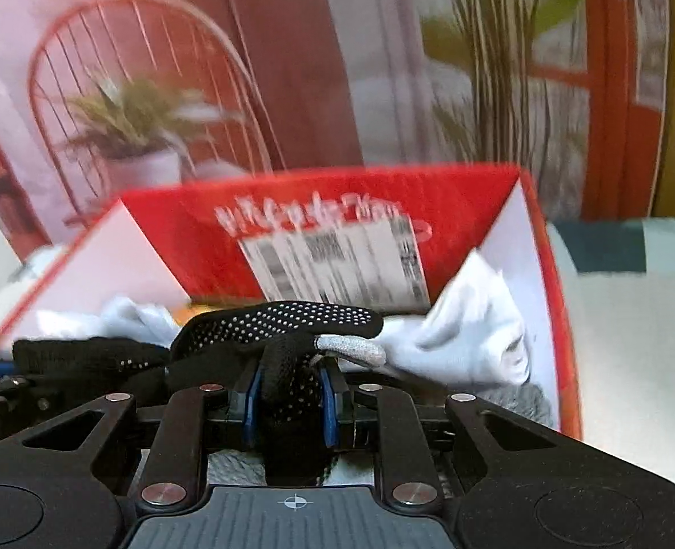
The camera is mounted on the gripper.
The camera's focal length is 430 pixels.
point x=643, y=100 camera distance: 378 mm.
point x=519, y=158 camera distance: 477 mm.
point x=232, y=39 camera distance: 443 mm.
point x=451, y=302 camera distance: 182 mm.
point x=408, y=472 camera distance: 63 mm.
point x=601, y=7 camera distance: 327 mm.
